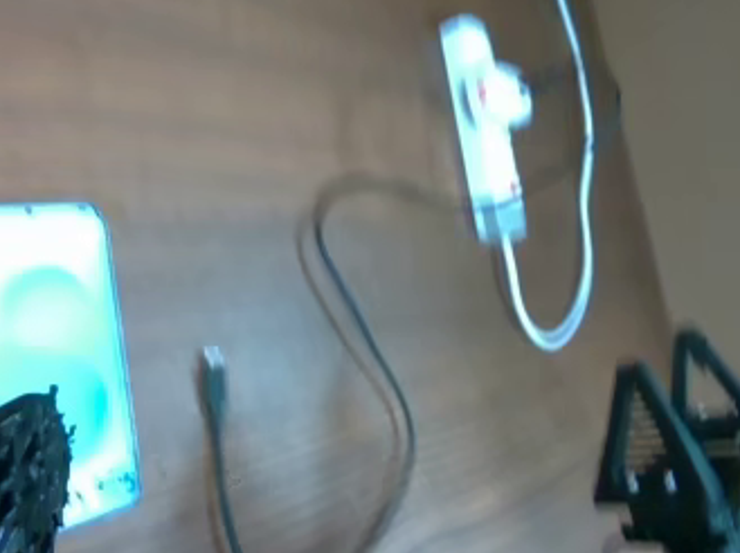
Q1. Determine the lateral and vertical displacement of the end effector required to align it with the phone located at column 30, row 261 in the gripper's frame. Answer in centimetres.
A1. Move 18.2cm left and 11.3cm down.

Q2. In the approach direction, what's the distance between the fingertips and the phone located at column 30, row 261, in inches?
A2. Around 8.5in to go.

